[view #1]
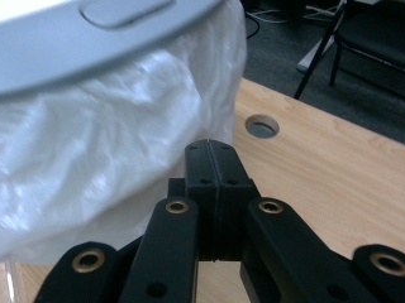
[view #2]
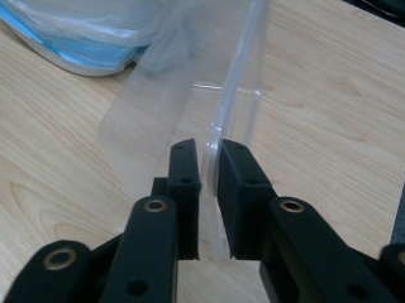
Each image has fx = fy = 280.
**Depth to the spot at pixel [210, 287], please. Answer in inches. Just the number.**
6.8

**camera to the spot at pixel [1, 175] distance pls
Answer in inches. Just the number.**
7.2

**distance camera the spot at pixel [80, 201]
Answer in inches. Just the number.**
7.3

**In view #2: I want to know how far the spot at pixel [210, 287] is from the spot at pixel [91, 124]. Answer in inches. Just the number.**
6.0

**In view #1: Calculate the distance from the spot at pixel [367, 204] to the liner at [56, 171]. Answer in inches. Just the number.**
13.8

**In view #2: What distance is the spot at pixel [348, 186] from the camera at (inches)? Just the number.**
9.4

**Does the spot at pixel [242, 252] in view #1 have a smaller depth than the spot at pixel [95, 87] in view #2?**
yes

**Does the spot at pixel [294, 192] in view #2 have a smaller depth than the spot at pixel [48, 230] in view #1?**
no

